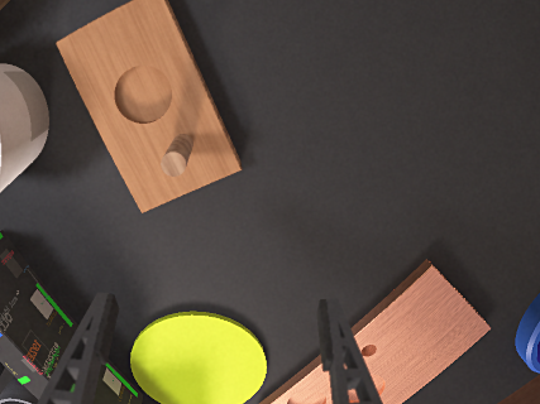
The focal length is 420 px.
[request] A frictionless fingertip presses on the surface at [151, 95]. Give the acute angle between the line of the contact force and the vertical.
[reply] about 0°
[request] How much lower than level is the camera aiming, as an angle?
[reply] about 69°
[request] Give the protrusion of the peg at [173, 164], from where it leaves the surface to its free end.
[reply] about 1.4 inches
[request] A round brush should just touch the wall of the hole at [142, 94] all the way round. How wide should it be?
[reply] about 1.1 inches
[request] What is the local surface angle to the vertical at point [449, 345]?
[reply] about 90°
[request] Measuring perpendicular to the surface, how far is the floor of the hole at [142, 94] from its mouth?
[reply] about 0.2 inches
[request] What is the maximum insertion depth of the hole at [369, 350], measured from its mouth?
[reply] about 0.3 inches
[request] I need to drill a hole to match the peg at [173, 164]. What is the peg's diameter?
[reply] about 0.4 inches
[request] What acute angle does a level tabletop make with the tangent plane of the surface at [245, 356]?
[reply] about 0°
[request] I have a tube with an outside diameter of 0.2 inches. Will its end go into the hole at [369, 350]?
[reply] yes
